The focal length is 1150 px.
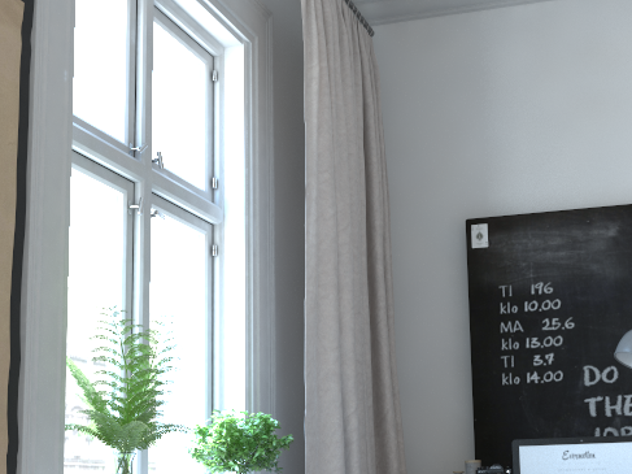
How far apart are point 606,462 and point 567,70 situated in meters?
1.52

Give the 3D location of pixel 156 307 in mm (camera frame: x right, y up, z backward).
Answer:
(-450, -199, -3275)

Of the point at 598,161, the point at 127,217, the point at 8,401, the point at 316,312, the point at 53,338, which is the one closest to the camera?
the point at 8,401

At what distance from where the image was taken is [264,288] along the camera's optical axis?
3684 millimetres

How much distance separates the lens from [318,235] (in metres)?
3.62

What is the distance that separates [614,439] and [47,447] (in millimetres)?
1935

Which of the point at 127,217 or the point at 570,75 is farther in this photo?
the point at 570,75

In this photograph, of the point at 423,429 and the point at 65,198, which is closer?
the point at 65,198

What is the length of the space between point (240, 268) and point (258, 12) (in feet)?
2.89

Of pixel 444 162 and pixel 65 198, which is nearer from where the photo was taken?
pixel 65 198

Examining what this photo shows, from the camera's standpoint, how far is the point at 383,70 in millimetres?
4566

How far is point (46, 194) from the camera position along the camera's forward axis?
8.25ft

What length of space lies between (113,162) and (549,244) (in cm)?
179

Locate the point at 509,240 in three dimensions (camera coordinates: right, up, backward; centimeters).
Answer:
(71, -1, -420)

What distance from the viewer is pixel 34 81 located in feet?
8.22

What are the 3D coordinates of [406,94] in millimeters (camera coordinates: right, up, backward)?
(357, 557, -4514)

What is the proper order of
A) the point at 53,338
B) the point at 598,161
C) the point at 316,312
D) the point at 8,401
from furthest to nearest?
the point at 598,161 → the point at 316,312 → the point at 53,338 → the point at 8,401

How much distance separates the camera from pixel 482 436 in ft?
13.4

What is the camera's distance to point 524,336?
410cm

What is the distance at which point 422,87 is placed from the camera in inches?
177

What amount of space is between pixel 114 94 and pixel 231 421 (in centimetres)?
95

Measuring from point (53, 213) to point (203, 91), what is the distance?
125cm

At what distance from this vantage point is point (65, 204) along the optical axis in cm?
258
